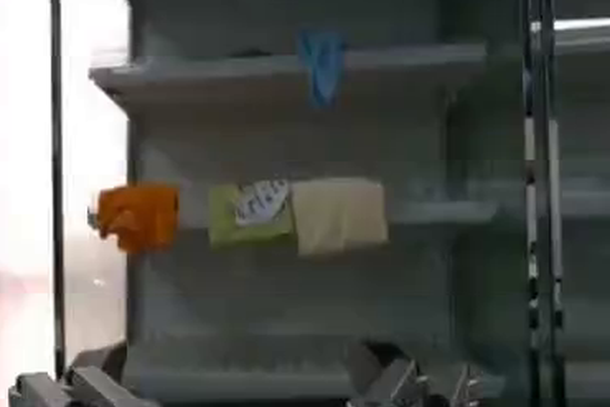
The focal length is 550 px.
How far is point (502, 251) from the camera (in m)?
1.137
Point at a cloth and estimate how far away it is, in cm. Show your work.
Position in the image: (338, 205)
Endpoints: (296, 219), (382, 210)
Size in the image = √((382 − 296)² + (219 − 210)²) = 86 px
Actual size ≈ 18.3 cm
Depth = focal length × actual size ÷ size in the image = 550 × 18.3 ÷ 86 = 117.0 cm
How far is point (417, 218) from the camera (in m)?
1.146
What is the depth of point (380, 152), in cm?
153.5
